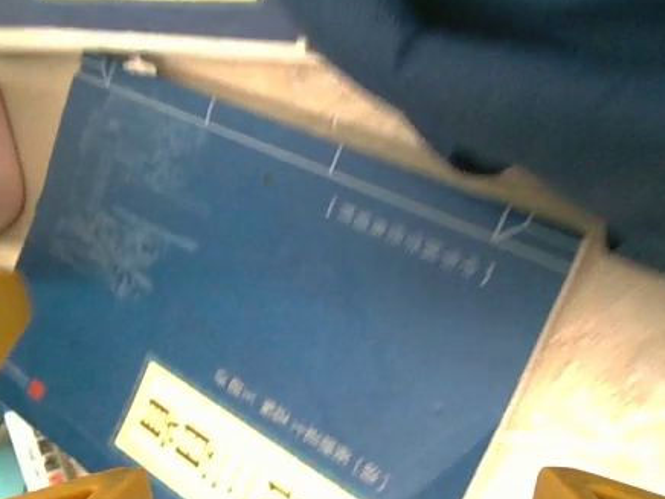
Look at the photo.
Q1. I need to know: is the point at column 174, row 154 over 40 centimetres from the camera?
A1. no

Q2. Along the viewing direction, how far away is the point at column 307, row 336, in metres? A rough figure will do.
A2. 0.17 metres

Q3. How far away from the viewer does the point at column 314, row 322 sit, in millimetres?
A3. 167 millimetres

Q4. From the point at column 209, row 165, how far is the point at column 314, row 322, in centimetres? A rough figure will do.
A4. 6 centimetres

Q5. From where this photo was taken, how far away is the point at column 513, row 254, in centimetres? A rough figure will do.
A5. 14 centimetres

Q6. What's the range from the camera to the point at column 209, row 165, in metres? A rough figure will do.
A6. 0.19 metres

